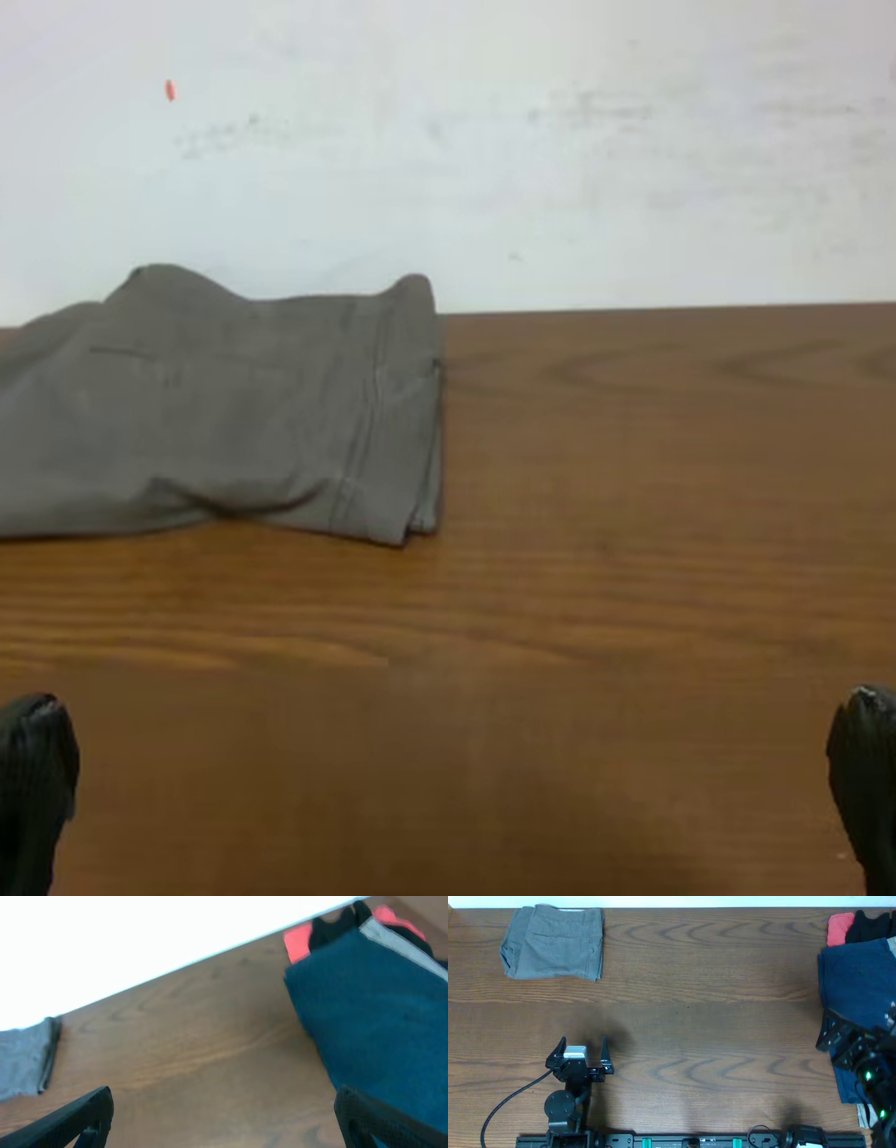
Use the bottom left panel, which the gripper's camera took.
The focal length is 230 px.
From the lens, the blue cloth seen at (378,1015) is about 422 millimeters away.
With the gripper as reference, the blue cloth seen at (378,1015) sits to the right.
